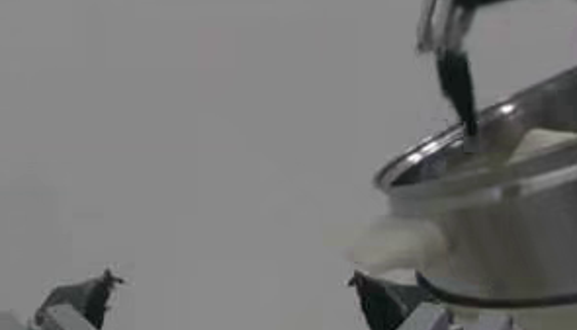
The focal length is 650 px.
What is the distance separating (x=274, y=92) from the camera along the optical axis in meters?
0.694

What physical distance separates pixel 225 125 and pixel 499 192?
1.325 feet

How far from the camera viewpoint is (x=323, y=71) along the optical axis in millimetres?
718

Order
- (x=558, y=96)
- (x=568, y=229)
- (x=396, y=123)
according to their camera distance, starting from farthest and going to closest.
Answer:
(x=396, y=123), (x=558, y=96), (x=568, y=229)

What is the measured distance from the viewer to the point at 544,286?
306mm

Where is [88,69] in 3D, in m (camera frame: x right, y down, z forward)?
(-0.199, -0.095, 0.618)

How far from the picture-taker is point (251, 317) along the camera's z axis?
68.6cm

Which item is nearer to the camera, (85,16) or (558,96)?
(558,96)

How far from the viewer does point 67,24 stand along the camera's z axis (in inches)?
24.01

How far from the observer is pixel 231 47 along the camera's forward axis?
675mm

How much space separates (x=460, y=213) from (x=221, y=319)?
40.6 centimetres

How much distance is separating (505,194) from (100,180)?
427mm

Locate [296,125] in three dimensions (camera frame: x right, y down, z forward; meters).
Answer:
(0.006, -0.043, 0.703)

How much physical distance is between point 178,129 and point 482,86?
1.203ft

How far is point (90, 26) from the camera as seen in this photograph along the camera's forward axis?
619 millimetres

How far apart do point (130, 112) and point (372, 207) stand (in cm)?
28.8

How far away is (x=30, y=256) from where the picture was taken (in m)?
0.599

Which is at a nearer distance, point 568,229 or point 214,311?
point 568,229

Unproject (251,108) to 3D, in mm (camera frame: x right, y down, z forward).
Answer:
(-41, -60, 684)

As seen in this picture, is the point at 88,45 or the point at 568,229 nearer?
the point at 568,229

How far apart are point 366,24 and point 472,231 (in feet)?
1.494

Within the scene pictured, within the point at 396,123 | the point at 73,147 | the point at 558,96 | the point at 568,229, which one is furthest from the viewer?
the point at 396,123

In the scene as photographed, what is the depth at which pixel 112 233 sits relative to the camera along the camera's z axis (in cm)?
63.0
